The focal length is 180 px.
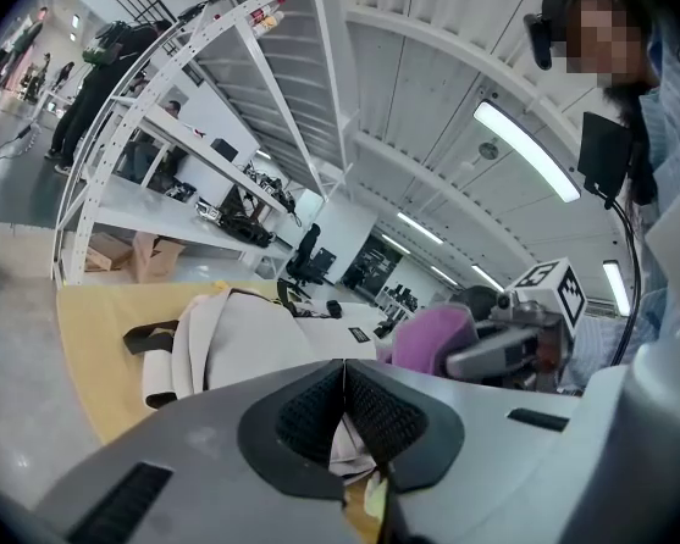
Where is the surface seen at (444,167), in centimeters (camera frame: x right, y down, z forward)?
(156.9, -156.7, 233.3)

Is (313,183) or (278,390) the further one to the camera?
(313,183)

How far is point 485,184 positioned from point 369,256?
3.238 meters

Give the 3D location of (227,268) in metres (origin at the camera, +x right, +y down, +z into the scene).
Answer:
(-1.220, -0.033, 1.833)

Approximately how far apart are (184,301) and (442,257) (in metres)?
5.219

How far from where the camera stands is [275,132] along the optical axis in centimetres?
109.7

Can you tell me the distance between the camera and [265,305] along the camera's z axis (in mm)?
283

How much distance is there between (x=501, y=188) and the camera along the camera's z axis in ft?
6.222

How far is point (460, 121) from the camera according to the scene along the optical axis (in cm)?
146.7

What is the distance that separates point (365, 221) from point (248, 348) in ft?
16.896

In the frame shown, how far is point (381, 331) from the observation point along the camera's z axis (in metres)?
0.413

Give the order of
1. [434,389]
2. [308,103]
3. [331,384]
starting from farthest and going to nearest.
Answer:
[308,103] > [331,384] > [434,389]

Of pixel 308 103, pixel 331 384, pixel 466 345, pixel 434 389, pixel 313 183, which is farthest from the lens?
pixel 313 183

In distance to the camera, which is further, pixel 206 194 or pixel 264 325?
pixel 206 194

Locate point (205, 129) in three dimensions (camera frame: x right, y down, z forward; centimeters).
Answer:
(-299.6, -317.3, 297.0)

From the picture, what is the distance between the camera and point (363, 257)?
4971 mm

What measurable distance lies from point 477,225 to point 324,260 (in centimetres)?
387.1

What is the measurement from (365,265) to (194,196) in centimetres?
413.6

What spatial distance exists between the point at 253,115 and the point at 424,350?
158.1 cm

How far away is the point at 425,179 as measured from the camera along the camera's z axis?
8.519ft

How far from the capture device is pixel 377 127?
2.382 metres

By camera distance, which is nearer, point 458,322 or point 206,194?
point 458,322

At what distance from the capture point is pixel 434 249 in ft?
14.968
